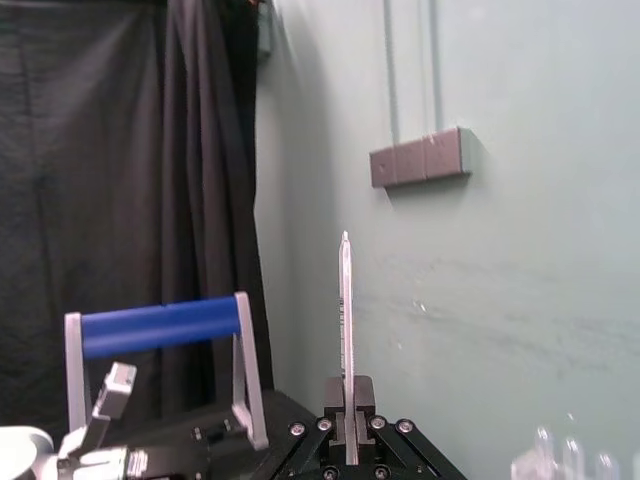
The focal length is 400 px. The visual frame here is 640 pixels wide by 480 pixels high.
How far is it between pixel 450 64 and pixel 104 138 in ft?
3.472

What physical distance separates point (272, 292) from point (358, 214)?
64.6cm

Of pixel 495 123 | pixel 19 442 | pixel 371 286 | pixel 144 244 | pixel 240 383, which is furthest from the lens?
pixel 144 244

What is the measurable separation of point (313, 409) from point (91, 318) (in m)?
0.955

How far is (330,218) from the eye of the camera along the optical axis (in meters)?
1.199

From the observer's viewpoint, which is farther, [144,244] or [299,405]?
[144,244]

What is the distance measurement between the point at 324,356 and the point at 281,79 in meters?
0.961

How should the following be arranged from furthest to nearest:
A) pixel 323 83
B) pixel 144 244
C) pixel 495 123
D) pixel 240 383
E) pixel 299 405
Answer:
pixel 144 244, pixel 323 83, pixel 299 405, pixel 240 383, pixel 495 123

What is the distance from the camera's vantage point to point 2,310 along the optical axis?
1.180 meters

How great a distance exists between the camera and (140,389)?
47.63 inches

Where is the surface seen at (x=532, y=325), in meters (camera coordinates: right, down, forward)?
(0.372, 0.141, 0.697)

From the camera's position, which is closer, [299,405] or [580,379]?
[580,379]

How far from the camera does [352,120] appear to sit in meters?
1.068

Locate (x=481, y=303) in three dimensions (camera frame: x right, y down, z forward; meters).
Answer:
(0.314, 0.114, 0.783)

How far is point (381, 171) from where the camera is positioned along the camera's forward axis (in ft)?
3.079

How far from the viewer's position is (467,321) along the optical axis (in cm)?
81.4

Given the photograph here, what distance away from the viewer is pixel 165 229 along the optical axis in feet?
3.933

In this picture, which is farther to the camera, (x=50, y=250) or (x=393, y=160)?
(x=50, y=250)

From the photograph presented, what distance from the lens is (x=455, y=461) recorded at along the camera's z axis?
873 mm

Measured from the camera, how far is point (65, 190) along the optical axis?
121.8cm

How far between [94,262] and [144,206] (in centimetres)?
23.7

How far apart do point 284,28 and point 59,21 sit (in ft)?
2.286

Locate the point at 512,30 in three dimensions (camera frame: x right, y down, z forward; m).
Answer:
(0.328, -0.376, 0.679)
